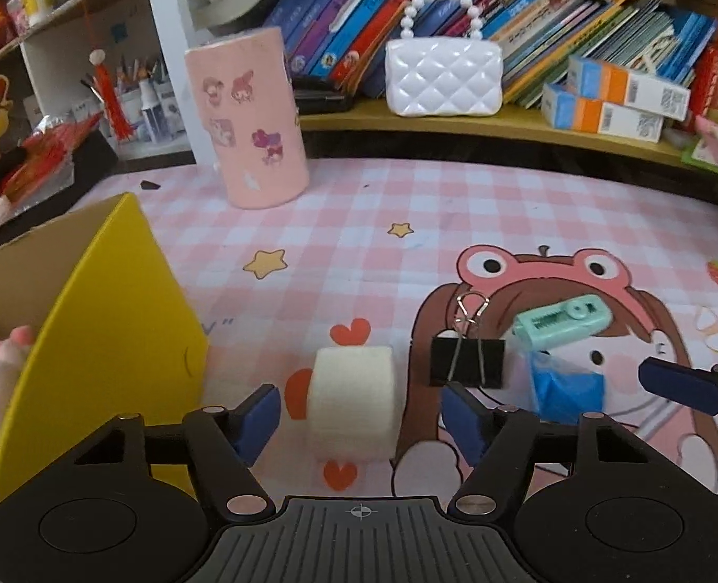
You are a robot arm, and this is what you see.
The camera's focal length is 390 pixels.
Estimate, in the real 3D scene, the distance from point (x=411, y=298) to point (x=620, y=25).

Approximately 40.9 cm.

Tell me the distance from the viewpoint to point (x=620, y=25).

Approximately 29.2 cm.

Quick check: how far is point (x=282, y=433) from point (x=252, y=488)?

Approximately 13.9 cm.

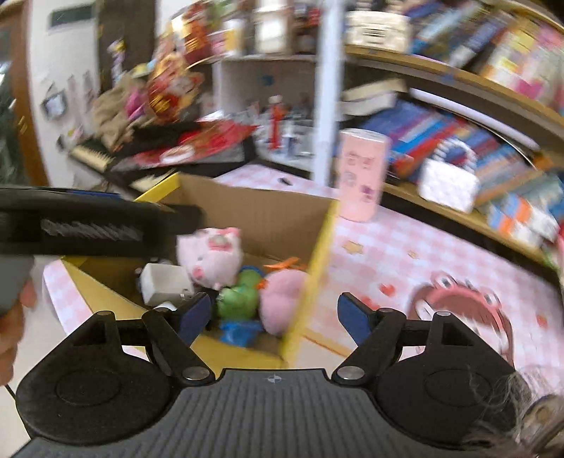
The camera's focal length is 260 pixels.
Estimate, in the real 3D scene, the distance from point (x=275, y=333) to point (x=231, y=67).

Approximately 80.8 cm.

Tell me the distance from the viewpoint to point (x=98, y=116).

Approximately 88.6 cm.

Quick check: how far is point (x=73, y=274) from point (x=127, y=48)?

Approximately 191.9 cm.

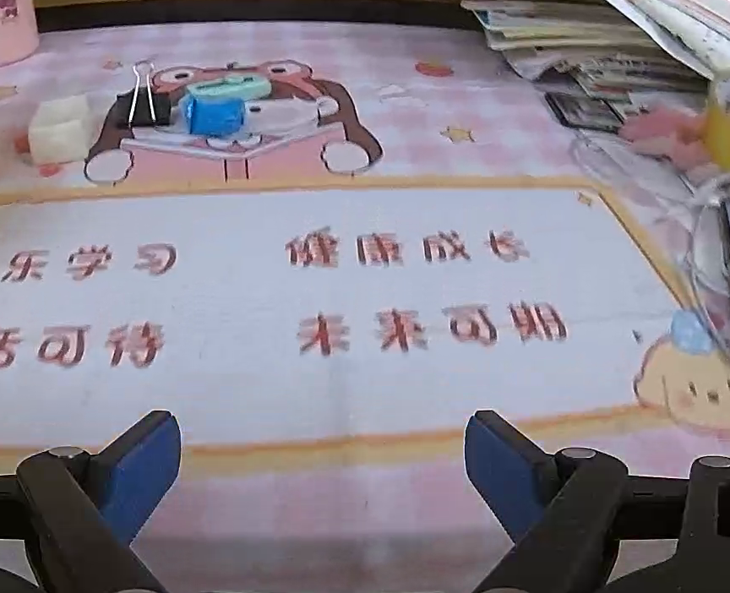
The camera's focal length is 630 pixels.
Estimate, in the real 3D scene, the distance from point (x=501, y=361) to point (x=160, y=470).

Approximately 20.4 cm.

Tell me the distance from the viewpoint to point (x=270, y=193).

Approximately 38.0 cm.

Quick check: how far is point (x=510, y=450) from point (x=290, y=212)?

Approximately 27.8 cm.

